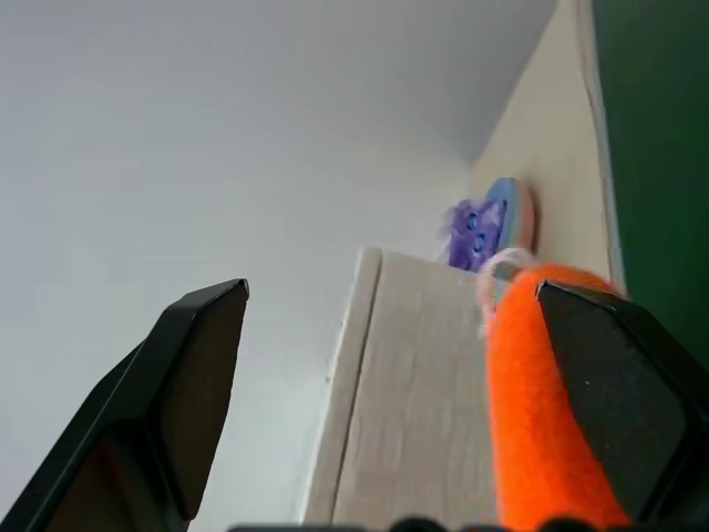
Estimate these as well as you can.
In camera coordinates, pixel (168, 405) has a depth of 6.3 centimetres.
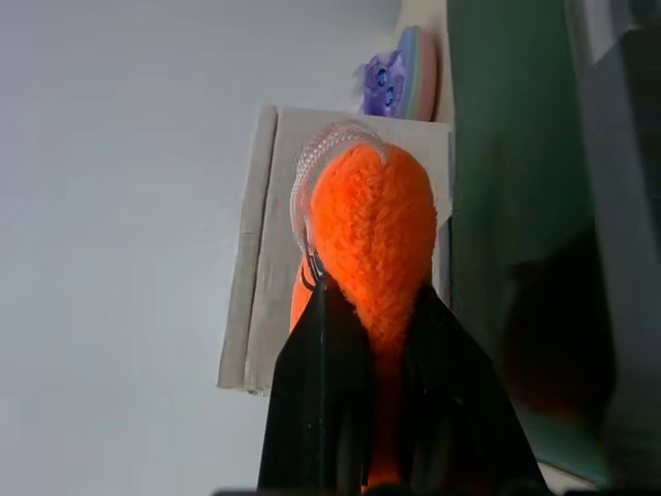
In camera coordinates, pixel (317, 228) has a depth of 7.4 centimetres.
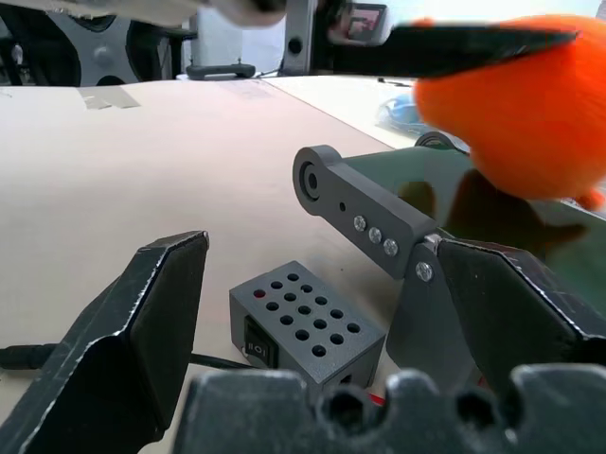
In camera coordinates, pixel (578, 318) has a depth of 6.0 centimetres.
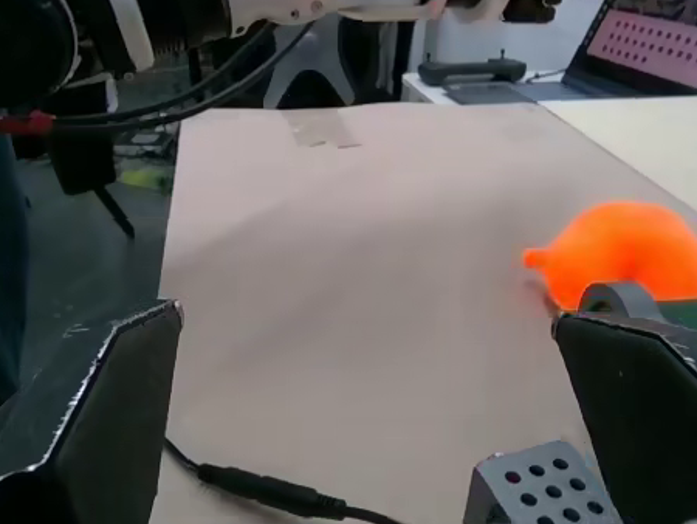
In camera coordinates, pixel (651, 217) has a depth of 34.5 centimetres.
